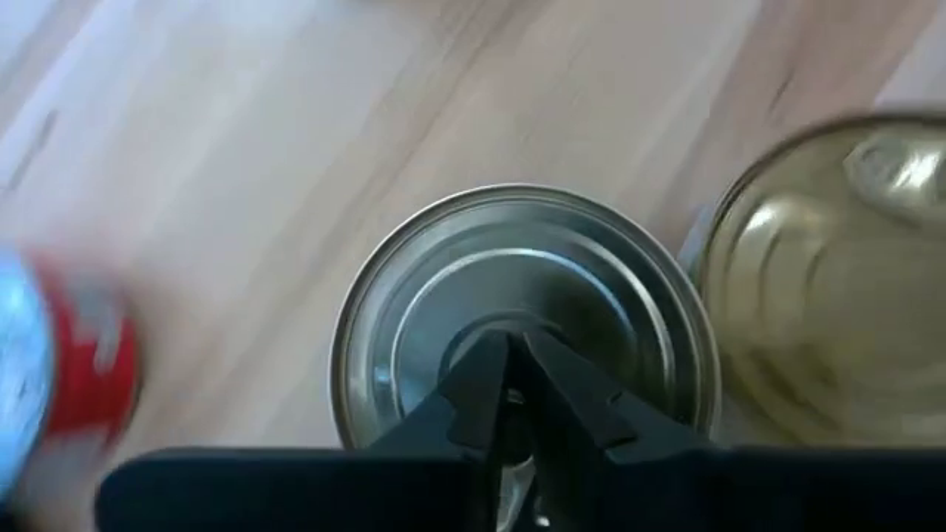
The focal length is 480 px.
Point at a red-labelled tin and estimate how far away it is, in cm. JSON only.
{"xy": [59, 371], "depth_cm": 14.2}
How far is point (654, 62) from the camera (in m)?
0.14
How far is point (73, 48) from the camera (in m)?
0.18
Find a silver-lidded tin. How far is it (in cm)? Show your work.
Location: (518, 316)
Opposite edges: (339, 320), (699, 304)
Size in the image = √((699 − 339)² + (320 − 304)²) = 360 px
Real size ≈ 9.2 cm
Depth = focal length × real size / size in the image = 480 × 9.2 / 360 = 12.3 cm
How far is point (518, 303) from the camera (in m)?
0.12
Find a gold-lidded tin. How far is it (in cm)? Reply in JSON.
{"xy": [843, 281], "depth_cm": 12.6}
